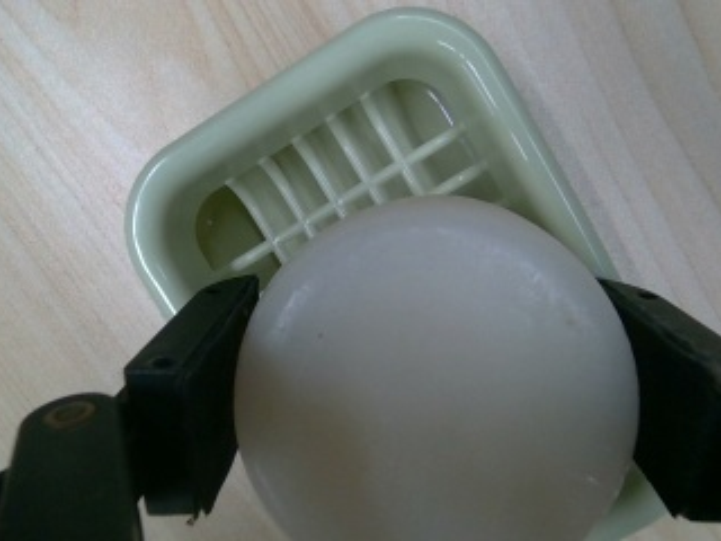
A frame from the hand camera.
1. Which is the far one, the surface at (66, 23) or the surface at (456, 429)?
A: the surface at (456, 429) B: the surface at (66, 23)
B
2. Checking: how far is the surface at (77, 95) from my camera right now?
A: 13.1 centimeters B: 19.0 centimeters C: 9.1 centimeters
A
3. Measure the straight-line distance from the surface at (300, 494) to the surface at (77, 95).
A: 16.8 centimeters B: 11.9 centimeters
B
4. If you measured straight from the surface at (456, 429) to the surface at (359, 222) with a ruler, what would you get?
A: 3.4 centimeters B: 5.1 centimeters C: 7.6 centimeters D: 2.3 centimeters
A
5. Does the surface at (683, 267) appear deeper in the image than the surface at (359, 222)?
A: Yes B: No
A
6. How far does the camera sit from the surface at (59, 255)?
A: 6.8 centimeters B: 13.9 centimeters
B
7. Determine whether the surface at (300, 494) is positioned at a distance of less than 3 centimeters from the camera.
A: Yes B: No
B
